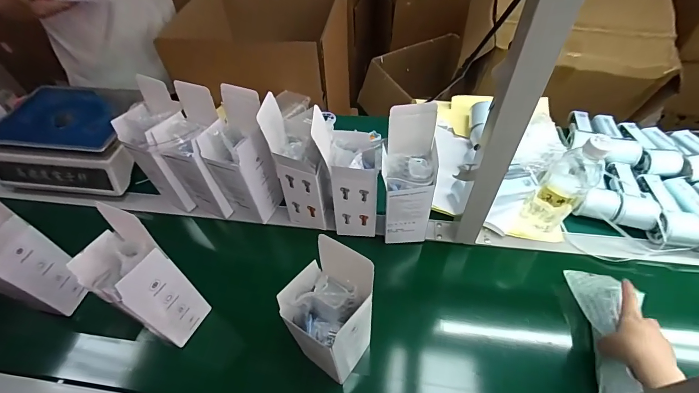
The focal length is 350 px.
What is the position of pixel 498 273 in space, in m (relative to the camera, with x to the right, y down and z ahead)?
(0.324, 0.168, 0.761)

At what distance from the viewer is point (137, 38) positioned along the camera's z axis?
32.51 inches

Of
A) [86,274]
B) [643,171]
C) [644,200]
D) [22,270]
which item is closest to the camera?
[86,274]

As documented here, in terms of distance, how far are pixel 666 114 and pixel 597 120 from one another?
1023mm

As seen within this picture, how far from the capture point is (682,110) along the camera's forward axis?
54.75 inches

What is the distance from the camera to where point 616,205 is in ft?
1.963

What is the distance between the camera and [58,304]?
55.1cm

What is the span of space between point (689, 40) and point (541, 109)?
97.2 centimetres

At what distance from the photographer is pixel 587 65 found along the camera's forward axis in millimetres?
1039

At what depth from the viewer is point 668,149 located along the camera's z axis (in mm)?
664

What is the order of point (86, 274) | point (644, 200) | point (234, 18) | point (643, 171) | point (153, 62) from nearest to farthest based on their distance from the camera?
1. point (86, 274)
2. point (644, 200)
3. point (643, 171)
4. point (153, 62)
5. point (234, 18)

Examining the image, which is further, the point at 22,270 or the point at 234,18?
the point at 234,18

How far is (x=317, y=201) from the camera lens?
1.924 ft

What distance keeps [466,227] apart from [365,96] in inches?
45.68

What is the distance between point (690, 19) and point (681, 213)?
98.6 centimetres

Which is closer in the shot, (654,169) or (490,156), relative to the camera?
(490,156)

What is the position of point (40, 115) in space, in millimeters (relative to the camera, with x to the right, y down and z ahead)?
(-623, -163, 705)

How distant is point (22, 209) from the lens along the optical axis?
0.668 meters

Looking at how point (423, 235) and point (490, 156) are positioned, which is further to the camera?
point (423, 235)

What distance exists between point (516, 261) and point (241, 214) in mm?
571

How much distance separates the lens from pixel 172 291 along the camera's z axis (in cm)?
47.6

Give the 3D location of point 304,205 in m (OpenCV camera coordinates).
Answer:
(-0.078, 0.016, 0.606)

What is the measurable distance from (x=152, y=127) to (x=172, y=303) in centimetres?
27.9
